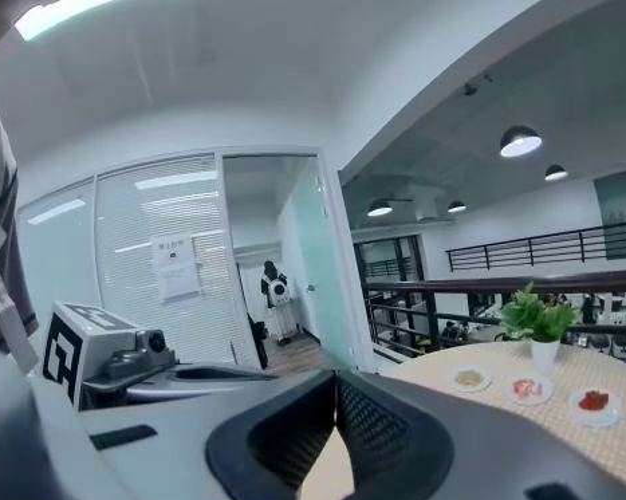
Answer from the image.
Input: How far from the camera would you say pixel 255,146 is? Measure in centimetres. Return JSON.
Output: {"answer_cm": 177.1}
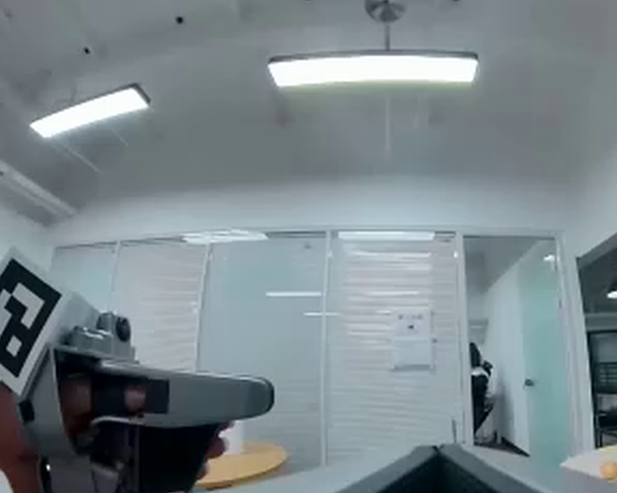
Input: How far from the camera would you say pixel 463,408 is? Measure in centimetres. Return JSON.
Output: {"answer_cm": 204.7}
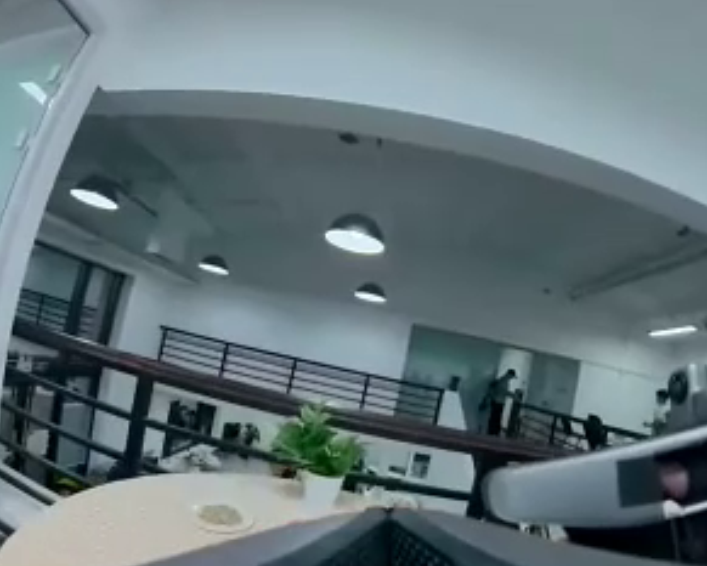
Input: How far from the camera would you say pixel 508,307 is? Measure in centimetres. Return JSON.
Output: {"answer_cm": 667.5}
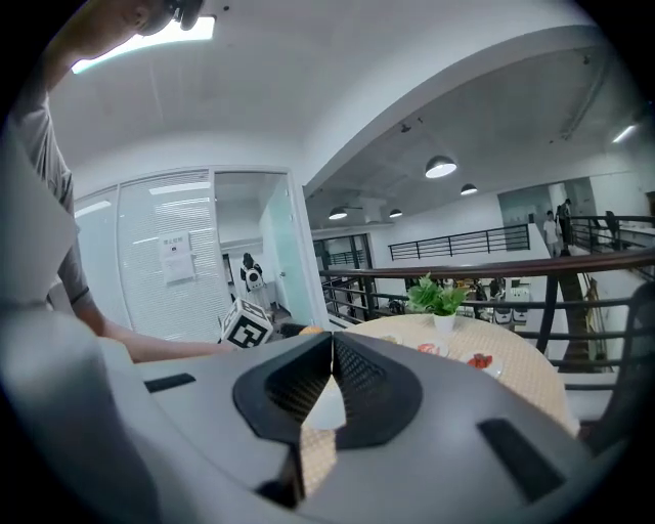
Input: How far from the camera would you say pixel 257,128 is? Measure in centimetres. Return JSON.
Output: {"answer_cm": 157.7}
